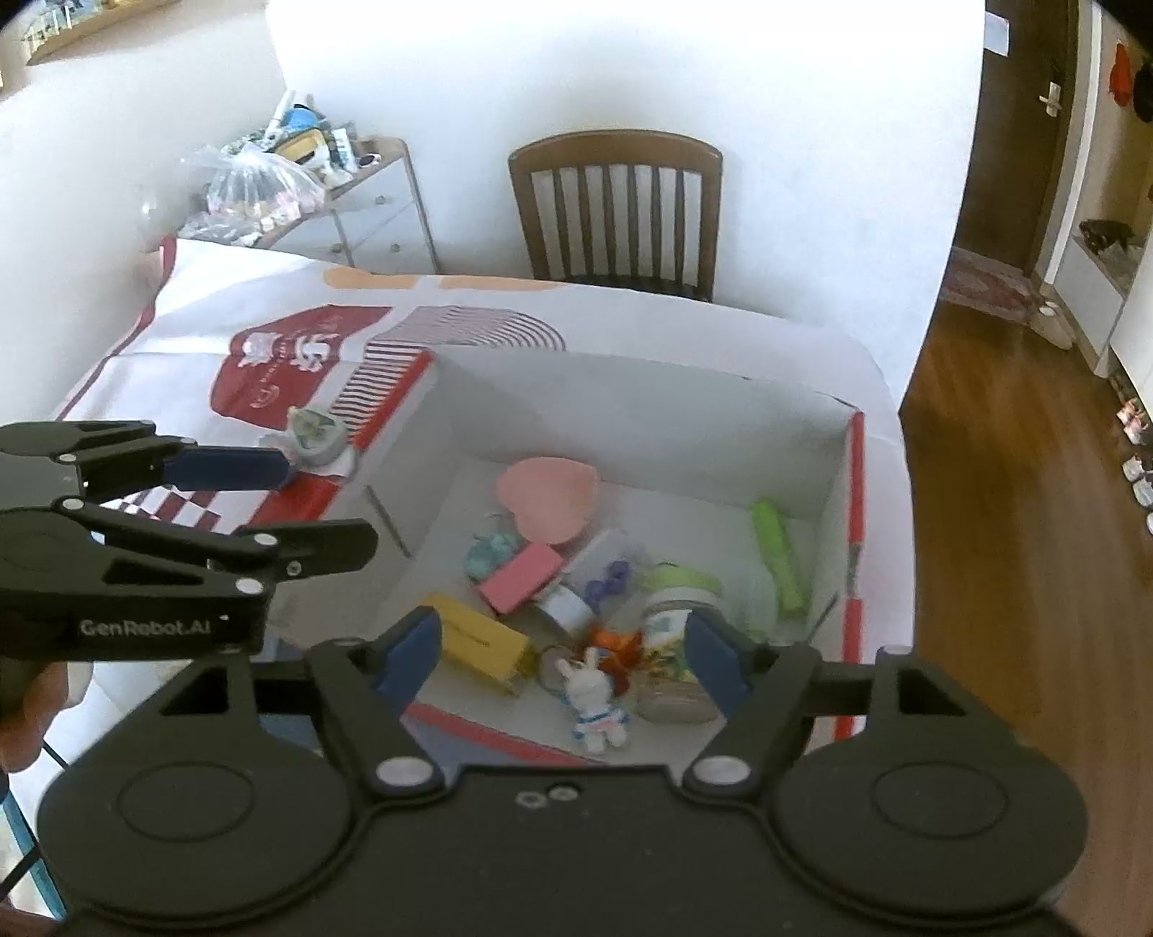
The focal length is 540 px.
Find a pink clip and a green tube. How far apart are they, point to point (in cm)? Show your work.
Pink clip: pixel (519, 579), depth ≈ 31.3 cm
Green tube: pixel (779, 553), depth ≈ 31.7 cm
Offset across the image ≈ 16.1 cm
Depth offset = 31.7 − 31.3 = 0.4 cm
Total distance = √(offset across the image² + depth offset²) = √(16.1² + 0.4²) = 16.1 cm
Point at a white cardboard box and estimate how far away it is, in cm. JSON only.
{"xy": [648, 426], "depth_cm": 33.4}
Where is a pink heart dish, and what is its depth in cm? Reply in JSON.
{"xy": [550, 496], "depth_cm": 35.9}
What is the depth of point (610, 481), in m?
0.383
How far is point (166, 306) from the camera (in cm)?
75.7
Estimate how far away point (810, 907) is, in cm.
3.5
